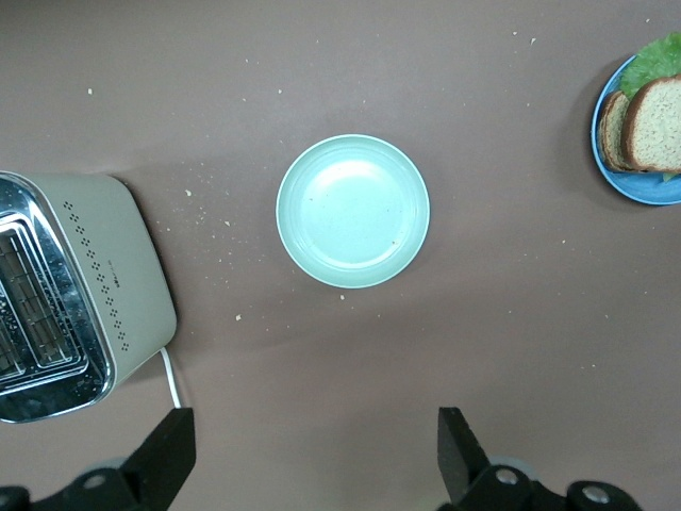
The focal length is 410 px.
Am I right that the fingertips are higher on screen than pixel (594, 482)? yes
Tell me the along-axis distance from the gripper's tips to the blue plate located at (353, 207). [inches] 15.6 in
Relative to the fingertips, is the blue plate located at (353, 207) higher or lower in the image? higher
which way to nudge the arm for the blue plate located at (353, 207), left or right right
